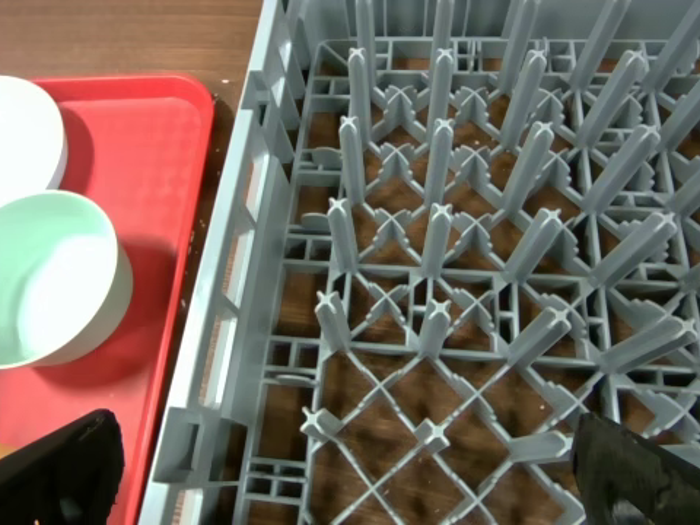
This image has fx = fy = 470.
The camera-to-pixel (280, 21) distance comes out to 309 mm.
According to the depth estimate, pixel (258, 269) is 279 mm from the camera.
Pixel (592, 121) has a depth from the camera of 314 mm.
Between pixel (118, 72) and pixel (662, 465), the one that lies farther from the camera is pixel (118, 72).
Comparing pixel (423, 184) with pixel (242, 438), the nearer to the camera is pixel (242, 438).
